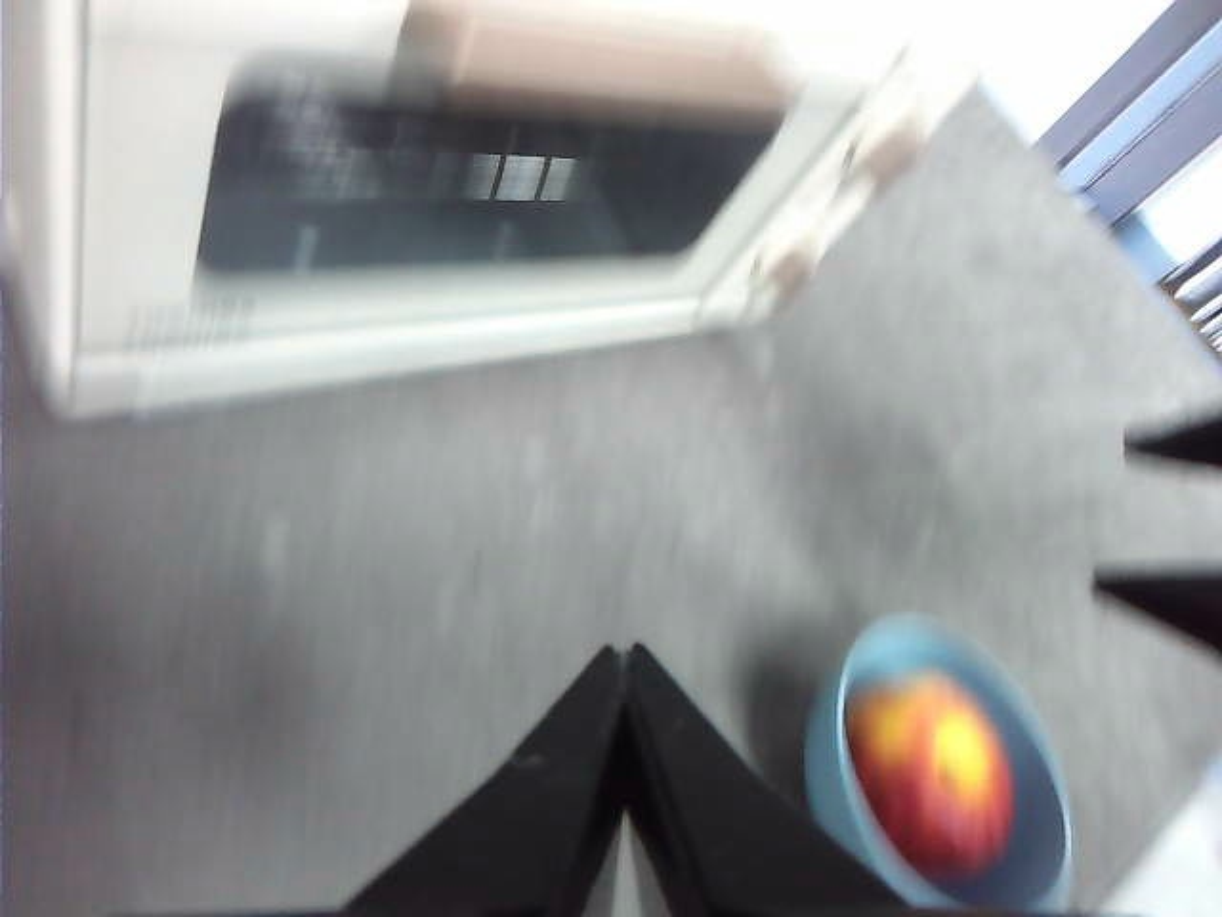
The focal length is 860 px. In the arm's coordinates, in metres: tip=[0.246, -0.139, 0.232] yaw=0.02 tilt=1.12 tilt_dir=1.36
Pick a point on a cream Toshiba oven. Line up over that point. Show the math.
Cream Toshiba oven: pixel (270, 195)
Going straight down, the gripper lands: below the image
Error right in the image ~ -0.084 m
Error up in the image ~ 0.180 m
Image right, in the arm's axes = (cos(yaw), sin(yaw)) = (cos(0.02), sin(0.02)) = (1.000, 0.020)
Image up, in the arm's axes = (-sin(yaw), cos(yaw)) = (-0.020, 1.000)
Move = error right * image right + error up * image up = -0.084 * (1.000, 0.020) + 0.180 * (-0.020, 1.000) = (-0.088, 0.178) m
Goal = tip + move = (0.246, -0.139) + (-0.088, 0.178) = (0.158, 0.039) m
Distance to move = sqrt((-0.088)**2 + 0.178**2) = 0.199 m
Lined up before moving (within 0.02 m)? 0.199 >= 0.02, so no
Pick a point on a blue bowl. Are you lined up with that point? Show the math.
Blue bowl: pixel (1028, 879)
Going straight down, the gripper lands: below the image
Error right in the image ~ 0.261 m
Error up in the image ~ 0.043 m
Image right, in the arm's axes = (cos(yaw), sin(yaw)) = (cos(0.02), sin(0.02)) = (1.000, 0.020)
Image up, in the arm's axes = (-sin(yaw), cos(yaw)) = (-0.020, 1.000)
Move = error right * image right + error up * image up = 0.261 * (1.000, 0.020) + 0.043 * (-0.020, 1.000) = (0.260, 0.048) m
Goal = tip + move = (0.246, -0.139) + (0.260, 0.048) = (0.506, -0.091) m
Distance to move = sqrt(0.260**2 + 0.048**2) = 0.264 m
Lined up (within 0.02 m)? 0.264 >= 0.02, so no
